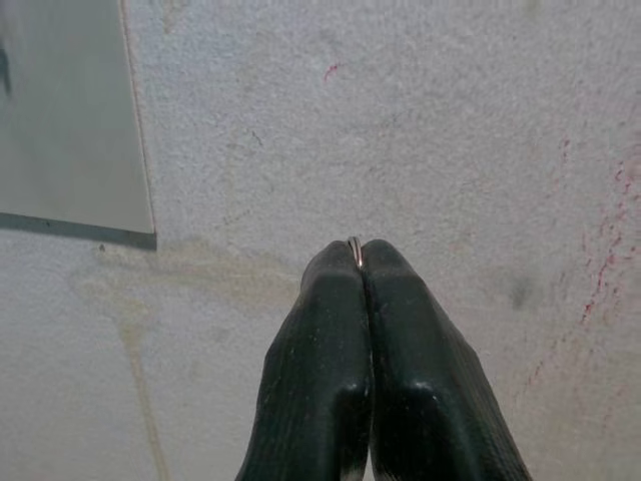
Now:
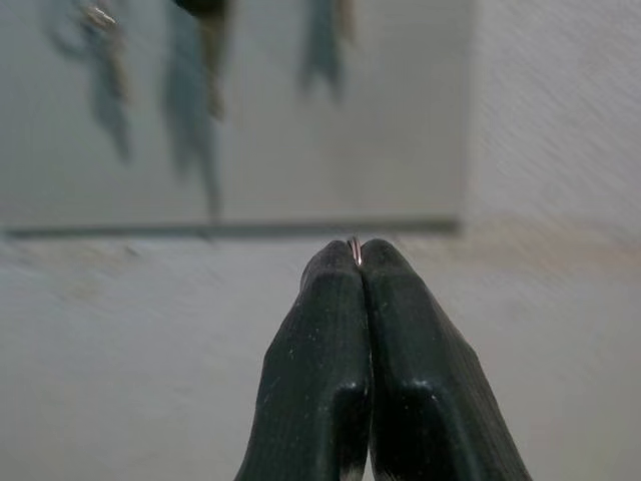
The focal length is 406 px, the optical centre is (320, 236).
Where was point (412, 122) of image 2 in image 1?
out of view
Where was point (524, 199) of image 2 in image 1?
[100, 176]
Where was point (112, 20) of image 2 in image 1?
out of view
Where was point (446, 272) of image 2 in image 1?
[62, 248]
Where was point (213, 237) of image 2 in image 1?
out of view
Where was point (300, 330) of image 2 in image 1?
on the gripper
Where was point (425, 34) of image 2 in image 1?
out of view
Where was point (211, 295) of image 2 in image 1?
out of view
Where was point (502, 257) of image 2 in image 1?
[103, 236]
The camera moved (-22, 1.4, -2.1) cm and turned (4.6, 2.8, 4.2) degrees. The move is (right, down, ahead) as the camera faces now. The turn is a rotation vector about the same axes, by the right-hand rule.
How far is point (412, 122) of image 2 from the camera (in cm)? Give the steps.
Match in image 1: out of view, so can't triangulate
Depth ≈ 20.2 cm
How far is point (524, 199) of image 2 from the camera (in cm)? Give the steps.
Match in image 1: (100, 176)
Lens distortion: small
Without the rotation = (100, 176) rotated by (-4.6, -2.8, -4.2) degrees = (73, 225)
Shift in x = 73 - 524 = -451 px
Pixels from centre = 73 - 320 = -247 px
Depth = (focal length · move right - pixels from centre · move ahead) / shift = (406 · (-22) - (-247) · (-2.1)) / (-451) = (-8932 - 518.7) / (-451) = -9450.7 / (-451) = 21.0 cm
